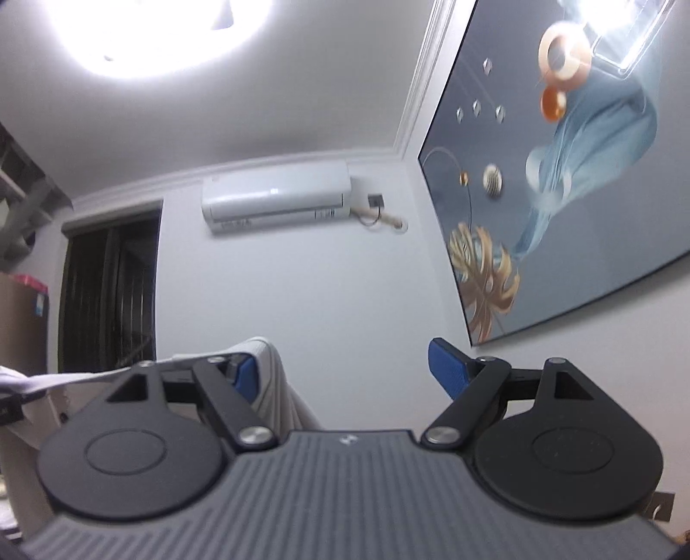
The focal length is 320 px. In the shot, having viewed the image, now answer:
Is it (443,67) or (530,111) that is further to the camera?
(443,67)

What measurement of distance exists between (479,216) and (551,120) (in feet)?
1.72

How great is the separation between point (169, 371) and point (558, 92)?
3.047 feet

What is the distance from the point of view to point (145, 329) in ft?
5.24

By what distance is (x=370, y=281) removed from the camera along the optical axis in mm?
1734

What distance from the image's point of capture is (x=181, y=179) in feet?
6.09

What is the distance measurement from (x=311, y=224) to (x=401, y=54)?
3.471ft

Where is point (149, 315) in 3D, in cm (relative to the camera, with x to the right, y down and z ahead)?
(-119.6, 27.6, 163.1)

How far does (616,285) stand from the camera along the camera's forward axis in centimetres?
55.1

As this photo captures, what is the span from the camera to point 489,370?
85 millimetres

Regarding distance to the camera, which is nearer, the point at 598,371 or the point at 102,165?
the point at 598,371

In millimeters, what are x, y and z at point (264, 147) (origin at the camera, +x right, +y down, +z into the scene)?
(-521, -735, 1797)

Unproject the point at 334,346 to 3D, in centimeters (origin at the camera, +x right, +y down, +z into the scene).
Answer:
(-8.5, 39.2, 159.4)

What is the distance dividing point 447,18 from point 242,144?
131.9cm

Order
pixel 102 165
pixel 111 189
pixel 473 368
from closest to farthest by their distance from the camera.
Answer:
pixel 473 368, pixel 102 165, pixel 111 189

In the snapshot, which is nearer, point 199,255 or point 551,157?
point 551,157

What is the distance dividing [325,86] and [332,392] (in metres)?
1.53

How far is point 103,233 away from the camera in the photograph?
1813 mm

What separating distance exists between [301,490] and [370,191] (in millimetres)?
1957

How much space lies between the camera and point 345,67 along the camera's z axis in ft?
4.38

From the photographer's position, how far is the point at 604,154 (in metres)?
0.52

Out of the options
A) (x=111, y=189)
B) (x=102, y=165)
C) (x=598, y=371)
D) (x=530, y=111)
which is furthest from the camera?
(x=111, y=189)

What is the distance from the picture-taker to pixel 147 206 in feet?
5.90
